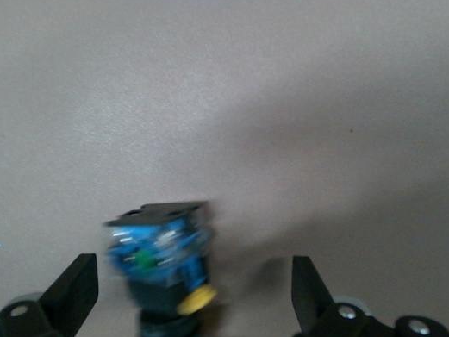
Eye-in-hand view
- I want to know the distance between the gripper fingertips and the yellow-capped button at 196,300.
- 0.9 inches
